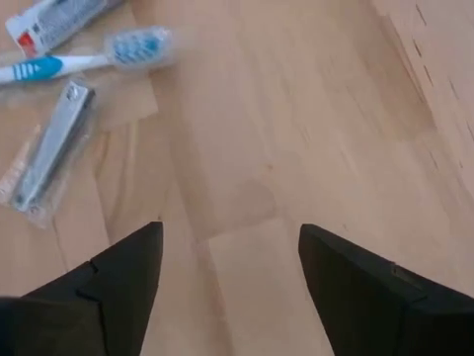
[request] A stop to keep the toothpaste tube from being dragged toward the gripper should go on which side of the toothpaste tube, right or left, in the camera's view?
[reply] right
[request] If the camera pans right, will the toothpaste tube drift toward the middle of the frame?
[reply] no
